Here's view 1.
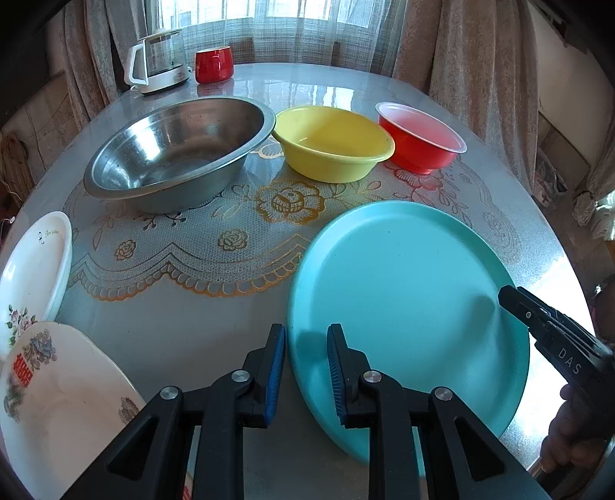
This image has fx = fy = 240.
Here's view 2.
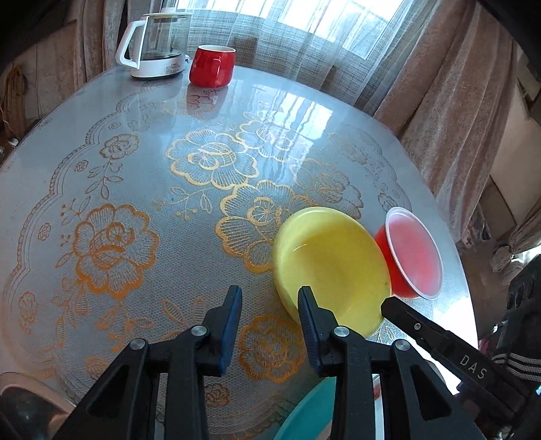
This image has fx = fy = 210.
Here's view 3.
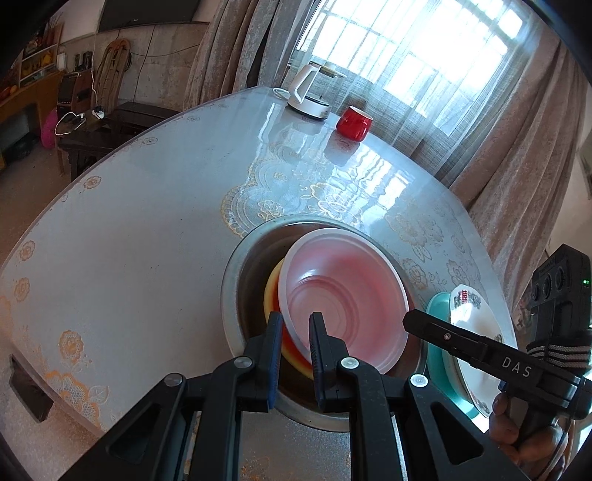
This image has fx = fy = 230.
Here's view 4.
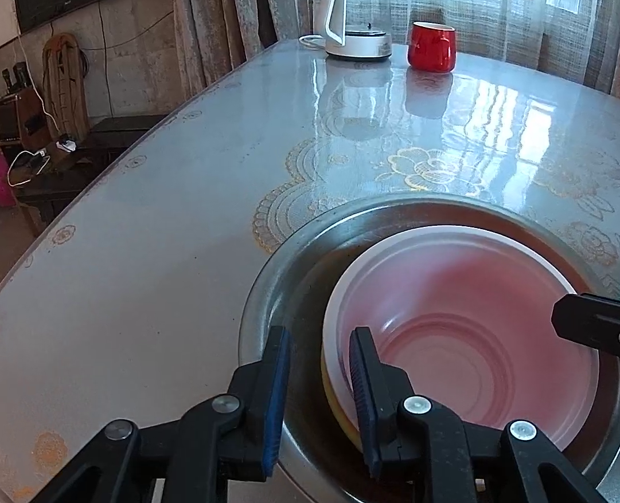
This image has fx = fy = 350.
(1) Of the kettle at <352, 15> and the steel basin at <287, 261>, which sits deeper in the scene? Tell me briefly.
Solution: I'd go with the kettle.
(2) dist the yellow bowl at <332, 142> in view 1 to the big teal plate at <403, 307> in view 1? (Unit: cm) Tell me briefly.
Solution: 19.0 cm
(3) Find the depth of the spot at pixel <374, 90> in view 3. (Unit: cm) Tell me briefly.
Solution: The camera is 81.6 cm from the spot at pixel <374, 90> in view 3.
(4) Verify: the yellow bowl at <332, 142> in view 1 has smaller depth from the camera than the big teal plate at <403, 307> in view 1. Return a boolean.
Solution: false
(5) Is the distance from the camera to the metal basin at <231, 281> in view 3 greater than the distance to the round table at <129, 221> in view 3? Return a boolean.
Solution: false
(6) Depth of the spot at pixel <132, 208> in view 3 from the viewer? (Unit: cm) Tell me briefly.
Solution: Roughly 19.3 cm from the viewpoint.
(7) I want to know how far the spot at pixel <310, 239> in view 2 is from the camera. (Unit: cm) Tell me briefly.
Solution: About 19.2 cm.
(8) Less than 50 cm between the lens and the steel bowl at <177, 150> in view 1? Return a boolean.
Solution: true
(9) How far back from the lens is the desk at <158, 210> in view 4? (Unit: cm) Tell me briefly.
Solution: 27.8 cm, roughly.
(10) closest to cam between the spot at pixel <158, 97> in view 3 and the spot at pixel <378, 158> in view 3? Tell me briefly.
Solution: The closer one is the spot at pixel <378, 158> in view 3.
